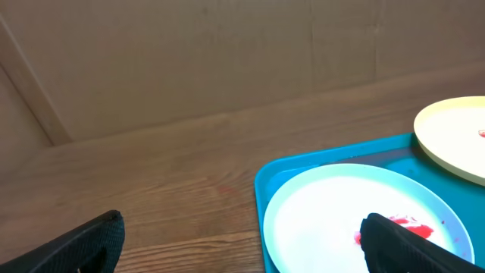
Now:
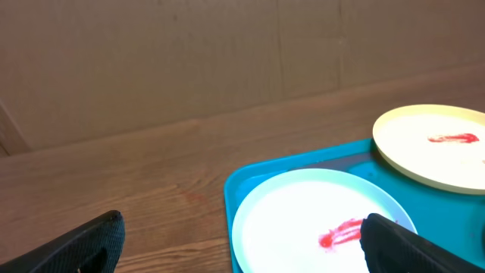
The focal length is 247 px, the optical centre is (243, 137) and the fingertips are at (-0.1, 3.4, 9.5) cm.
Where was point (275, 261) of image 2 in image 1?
[308, 258]
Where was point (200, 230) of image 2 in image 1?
[230, 223]
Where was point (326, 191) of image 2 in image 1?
[362, 187]
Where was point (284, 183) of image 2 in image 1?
[316, 179]
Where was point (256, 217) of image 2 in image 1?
[288, 212]
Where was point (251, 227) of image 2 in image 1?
[283, 222]
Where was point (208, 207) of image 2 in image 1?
[238, 200]
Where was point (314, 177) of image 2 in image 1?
[349, 172]
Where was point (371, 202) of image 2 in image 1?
[413, 200]
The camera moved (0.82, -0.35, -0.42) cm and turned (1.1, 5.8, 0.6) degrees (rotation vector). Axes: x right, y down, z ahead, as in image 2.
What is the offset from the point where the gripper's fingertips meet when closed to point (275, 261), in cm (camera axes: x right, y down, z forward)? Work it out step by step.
In image 1: (308, 258)
Lens distortion: small
Without the rotation = (308, 258) rotated by (-1.1, -5.8, -0.6) degrees = (284, 261)
Shift in x = 284 − 275 = 9 px, too small to triangulate
Estimated depth ≈ 25.3 cm
Right of the camera ≈ 3.3 cm
Down from the camera ≈ 12.9 cm
From the fingertips = (right, down, depth) − fingertips = (3.3, 12.9, 25.3) − (-0.1, 3.4, 9.5) = (3.4, 9.5, 15.8) cm
Between the fingers? no
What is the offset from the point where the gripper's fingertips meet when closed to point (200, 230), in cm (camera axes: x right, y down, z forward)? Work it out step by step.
In image 1: (230, 223)
Lens distortion: small
Without the rotation = (230, 223) rotated by (-1.1, -5.8, -0.6) degrees = (205, 230)
Shift in x = 205 − 200 = 5 px, too small to triangulate
Estimated depth ≈ 31.0 cm
Right of the camera ≈ -5.5 cm
Down from the camera ≈ 11.8 cm
From the fingertips = (right, down, depth) − fingertips = (-5.5, 11.8, 31.0) − (-0.1, 3.4, 9.5) = (-5.4, 8.4, 21.5) cm
Between the fingers? no
